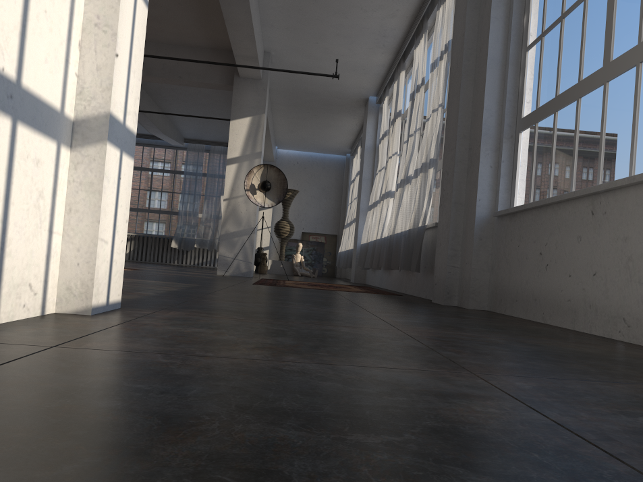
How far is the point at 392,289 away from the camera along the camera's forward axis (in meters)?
9.19

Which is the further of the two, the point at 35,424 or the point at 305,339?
the point at 305,339

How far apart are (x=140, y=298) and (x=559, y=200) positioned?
2696 millimetres

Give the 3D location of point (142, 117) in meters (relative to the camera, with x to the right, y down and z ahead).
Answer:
(-4.25, -2.93, 14.53)

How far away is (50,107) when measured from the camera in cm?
219

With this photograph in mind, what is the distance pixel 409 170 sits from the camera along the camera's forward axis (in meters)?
8.14

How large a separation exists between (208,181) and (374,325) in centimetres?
1687

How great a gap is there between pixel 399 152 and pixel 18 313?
28.0 feet

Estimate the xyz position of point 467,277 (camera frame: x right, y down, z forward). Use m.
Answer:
(1.32, 0.33, 5.30)

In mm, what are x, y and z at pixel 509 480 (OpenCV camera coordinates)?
(242, 310, 751)

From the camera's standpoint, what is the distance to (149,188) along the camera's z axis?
19261mm

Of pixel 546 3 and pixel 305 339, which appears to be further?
pixel 546 3

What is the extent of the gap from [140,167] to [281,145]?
4543 millimetres

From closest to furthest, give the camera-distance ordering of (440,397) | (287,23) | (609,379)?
(440,397), (609,379), (287,23)

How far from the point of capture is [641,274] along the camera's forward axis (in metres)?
2.92

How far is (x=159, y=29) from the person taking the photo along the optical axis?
33.2 ft

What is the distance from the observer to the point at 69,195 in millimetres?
2391

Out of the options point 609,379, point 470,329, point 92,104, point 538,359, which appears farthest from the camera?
point 470,329

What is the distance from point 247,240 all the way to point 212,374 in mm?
9221

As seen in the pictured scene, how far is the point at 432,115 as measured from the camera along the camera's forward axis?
708 cm

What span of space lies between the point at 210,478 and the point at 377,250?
29.7ft

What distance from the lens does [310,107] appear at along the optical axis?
552 inches

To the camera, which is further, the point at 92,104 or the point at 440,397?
the point at 92,104
